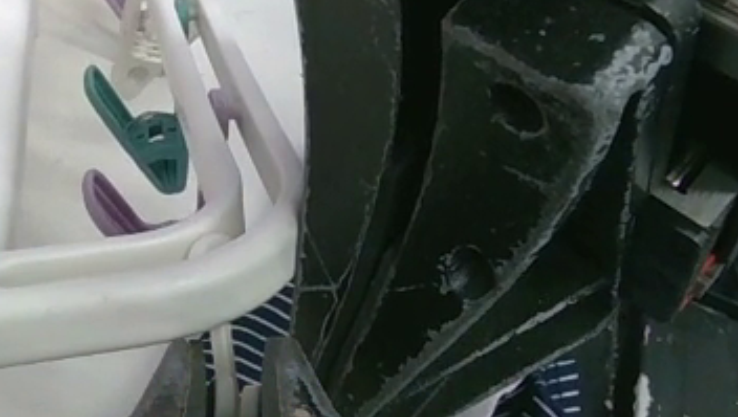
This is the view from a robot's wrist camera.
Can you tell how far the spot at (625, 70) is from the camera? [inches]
around 3.9 inches

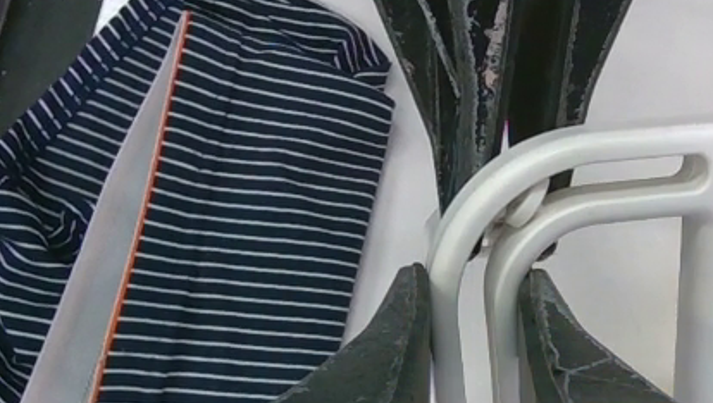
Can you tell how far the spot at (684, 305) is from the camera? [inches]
around 5.7 inches

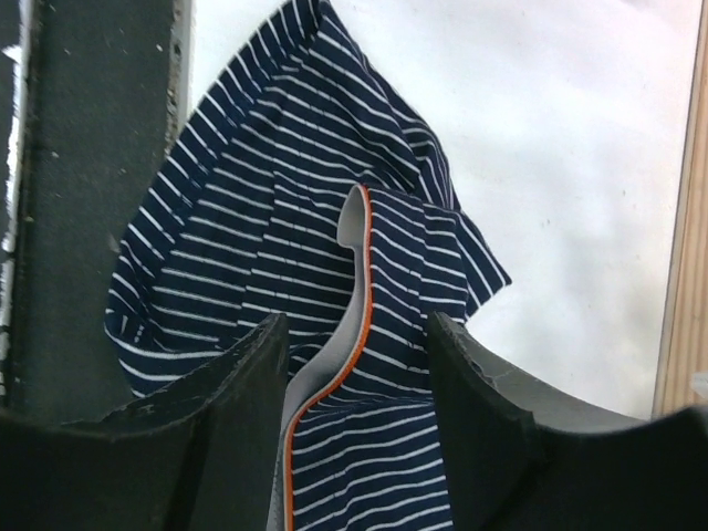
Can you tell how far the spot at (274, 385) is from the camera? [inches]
around 4.8 inches

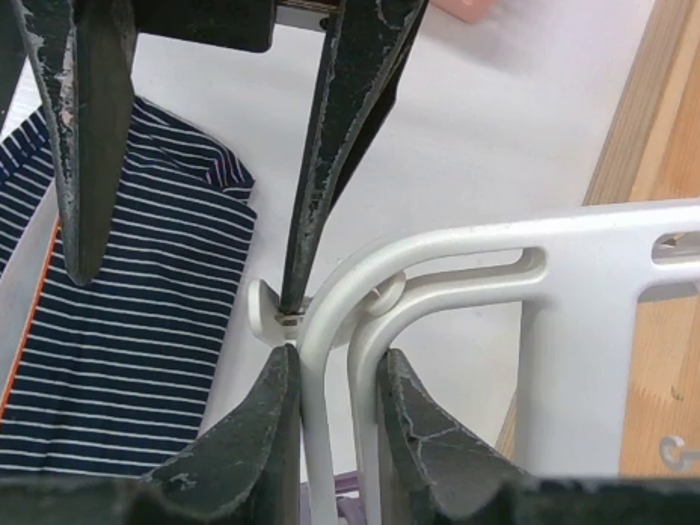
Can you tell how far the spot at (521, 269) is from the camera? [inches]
around 5.7 inches

